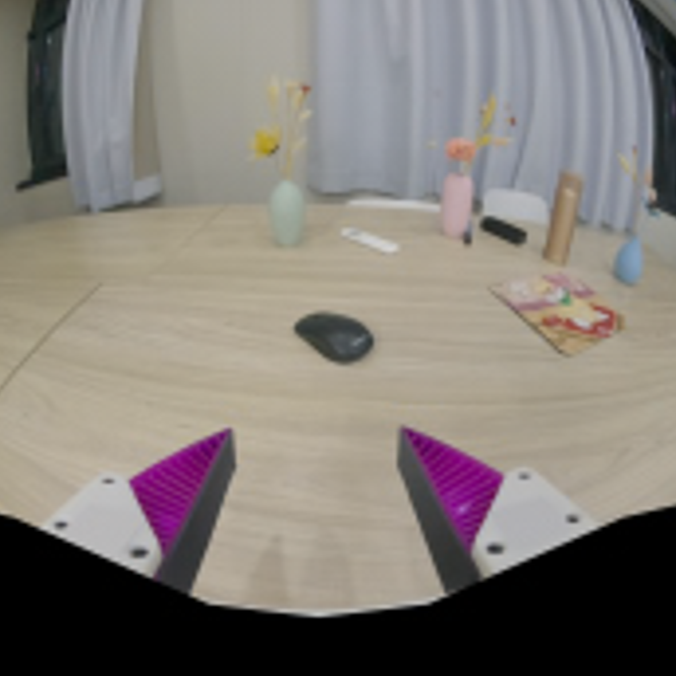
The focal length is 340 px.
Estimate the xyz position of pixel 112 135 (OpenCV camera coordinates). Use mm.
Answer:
(-865, -758, 929)

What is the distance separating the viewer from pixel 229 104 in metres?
1.055

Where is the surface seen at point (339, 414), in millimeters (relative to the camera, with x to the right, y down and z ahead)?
(3, 78, 343)

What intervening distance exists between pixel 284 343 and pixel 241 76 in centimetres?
116.8

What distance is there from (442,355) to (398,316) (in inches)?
3.85

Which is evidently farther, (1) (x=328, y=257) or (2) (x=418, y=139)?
(2) (x=418, y=139)

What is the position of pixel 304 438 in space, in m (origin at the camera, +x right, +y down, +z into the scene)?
(-0.031, 0.096, 0.318)

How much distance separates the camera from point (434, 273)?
1.967 ft

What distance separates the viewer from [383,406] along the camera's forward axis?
1.157 feet

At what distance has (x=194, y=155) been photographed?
3.870ft

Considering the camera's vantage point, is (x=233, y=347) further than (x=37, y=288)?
No

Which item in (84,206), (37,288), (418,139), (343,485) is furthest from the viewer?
(84,206)

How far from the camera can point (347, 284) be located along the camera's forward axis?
1.823 ft

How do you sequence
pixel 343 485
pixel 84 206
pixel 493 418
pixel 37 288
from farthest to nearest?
pixel 84 206 → pixel 37 288 → pixel 493 418 → pixel 343 485

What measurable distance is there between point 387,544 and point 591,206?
1640 millimetres

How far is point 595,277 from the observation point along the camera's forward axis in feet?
2.050

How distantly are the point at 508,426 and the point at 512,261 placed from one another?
460 mm

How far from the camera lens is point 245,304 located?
0.502 meters

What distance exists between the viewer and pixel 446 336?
45.2 centimetres

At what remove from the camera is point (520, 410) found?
1.127ft

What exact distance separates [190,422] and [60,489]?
0.546ft

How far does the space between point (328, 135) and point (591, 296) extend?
0.998 meters
